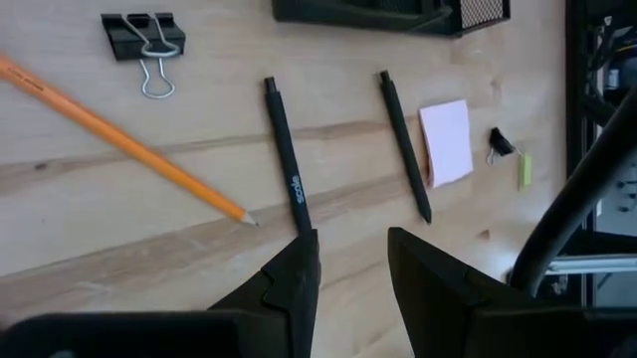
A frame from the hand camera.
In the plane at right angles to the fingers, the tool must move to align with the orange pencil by 136mm to the left and 47mm up.
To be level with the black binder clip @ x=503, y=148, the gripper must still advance 266mm.
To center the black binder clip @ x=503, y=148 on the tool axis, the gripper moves 200mm to the right and 35mm down.
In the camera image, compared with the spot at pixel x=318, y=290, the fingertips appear higher.
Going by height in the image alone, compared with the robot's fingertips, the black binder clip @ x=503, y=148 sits higher.
